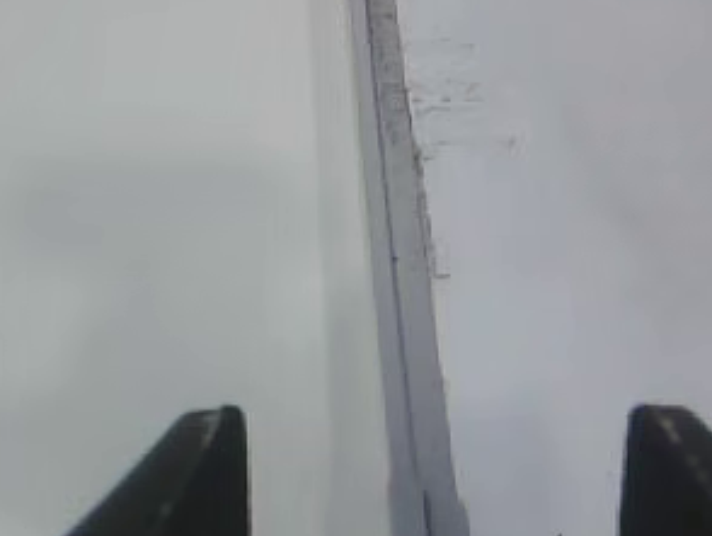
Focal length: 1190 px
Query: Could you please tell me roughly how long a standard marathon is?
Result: About 42.2 kilometres
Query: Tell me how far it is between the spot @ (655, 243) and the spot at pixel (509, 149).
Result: about 59 mm
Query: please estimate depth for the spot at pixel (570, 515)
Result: about 323 mm
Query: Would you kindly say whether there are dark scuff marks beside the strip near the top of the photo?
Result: Yes, there are.
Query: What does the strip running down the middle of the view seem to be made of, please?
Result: It can't be told for certain, but it looks like a smooth grey material such as metal or plastic.
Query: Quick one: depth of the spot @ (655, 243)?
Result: about 369 mm
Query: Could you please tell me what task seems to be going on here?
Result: Unclear; the gripper is over a pale surface
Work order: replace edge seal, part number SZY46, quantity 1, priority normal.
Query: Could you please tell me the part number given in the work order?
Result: SZY46
